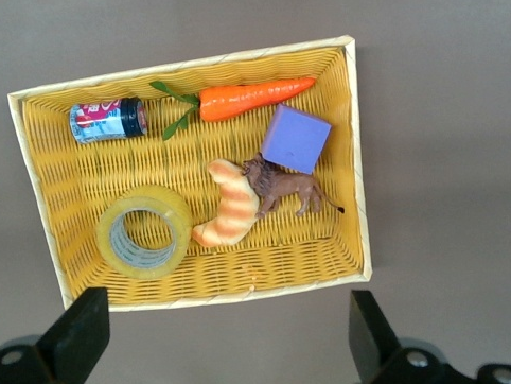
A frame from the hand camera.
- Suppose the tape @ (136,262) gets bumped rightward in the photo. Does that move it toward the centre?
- yes
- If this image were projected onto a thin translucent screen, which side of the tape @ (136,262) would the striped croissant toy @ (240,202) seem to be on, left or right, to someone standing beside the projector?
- right
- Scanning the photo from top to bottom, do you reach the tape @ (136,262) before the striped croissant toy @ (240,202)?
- no
